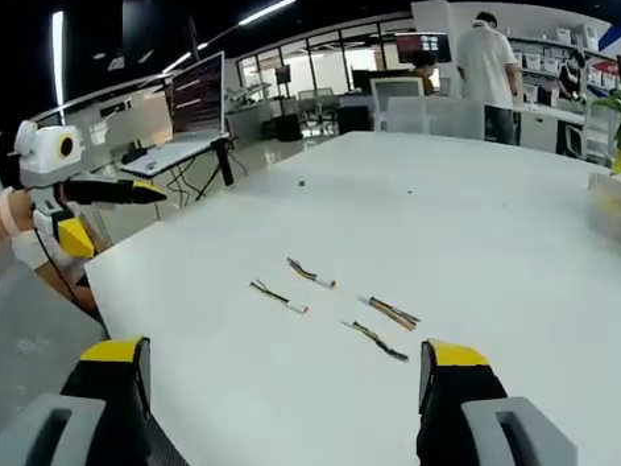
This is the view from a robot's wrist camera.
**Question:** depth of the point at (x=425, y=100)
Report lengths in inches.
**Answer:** Maybe 39.6in.

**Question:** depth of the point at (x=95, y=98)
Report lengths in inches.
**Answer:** Maybe 147.6in.

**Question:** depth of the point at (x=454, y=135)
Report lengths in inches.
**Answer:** Maybe 38.2in.

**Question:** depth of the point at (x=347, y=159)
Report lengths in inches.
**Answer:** Maybe 33.8in.

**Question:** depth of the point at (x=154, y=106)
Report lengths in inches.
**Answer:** Maybe 179.3in.

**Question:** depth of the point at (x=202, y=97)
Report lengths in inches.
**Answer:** Maybe 28.2in.

